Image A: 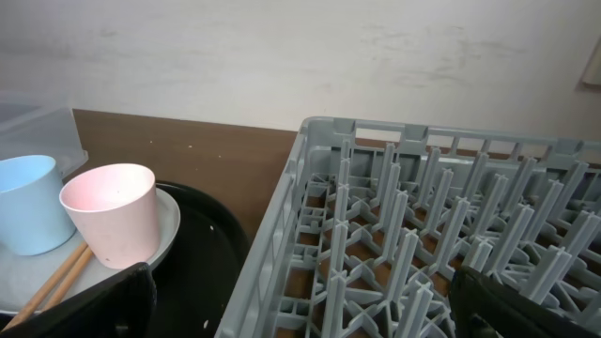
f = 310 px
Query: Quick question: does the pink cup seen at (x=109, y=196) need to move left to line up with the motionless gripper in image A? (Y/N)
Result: N.
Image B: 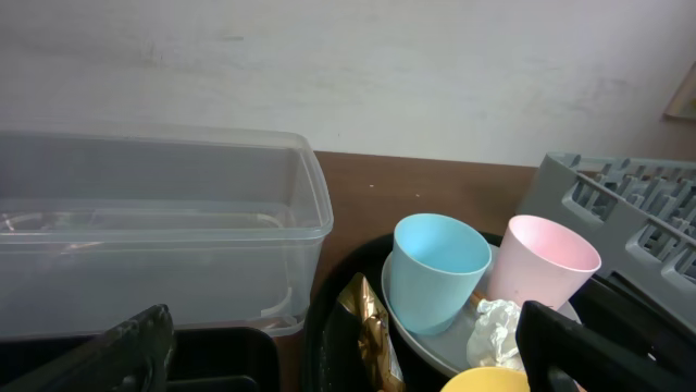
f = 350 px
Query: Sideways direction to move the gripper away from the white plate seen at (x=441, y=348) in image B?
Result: Left.
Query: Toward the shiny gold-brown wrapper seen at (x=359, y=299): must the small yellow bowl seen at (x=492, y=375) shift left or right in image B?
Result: Left.
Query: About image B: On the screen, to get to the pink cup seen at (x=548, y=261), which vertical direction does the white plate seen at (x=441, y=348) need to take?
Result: Up.
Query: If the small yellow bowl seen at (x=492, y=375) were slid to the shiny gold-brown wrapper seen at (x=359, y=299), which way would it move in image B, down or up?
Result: Up.
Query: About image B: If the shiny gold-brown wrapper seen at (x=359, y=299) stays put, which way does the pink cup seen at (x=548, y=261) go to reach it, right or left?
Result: Left.
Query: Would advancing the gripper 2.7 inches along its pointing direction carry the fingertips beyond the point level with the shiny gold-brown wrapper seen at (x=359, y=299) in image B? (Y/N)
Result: N.
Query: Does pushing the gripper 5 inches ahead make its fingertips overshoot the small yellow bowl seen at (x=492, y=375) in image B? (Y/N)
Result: Y.
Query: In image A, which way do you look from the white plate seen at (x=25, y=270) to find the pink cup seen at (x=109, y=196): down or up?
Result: Up.
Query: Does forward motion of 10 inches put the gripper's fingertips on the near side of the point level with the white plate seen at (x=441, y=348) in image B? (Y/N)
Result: N.
